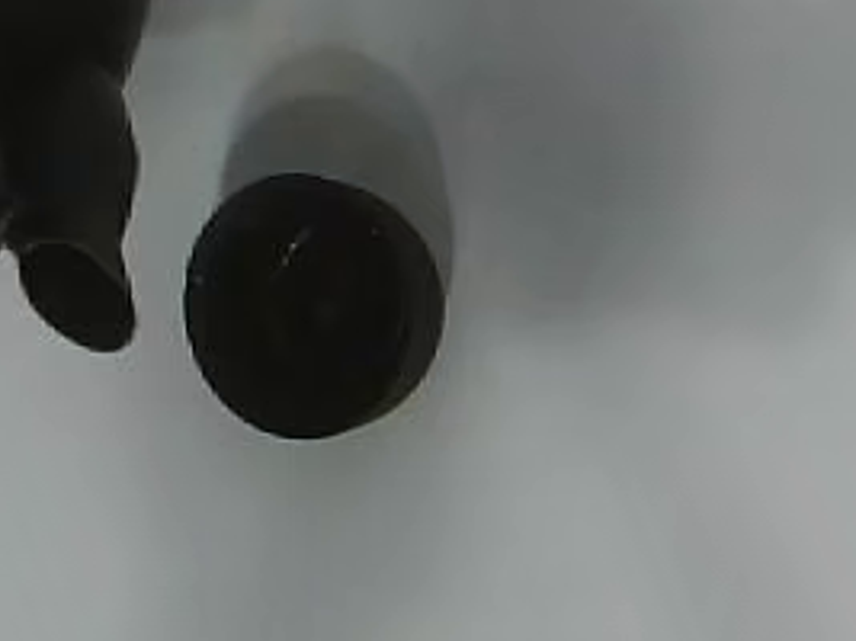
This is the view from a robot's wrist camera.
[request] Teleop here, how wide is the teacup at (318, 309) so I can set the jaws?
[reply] 0.049 m
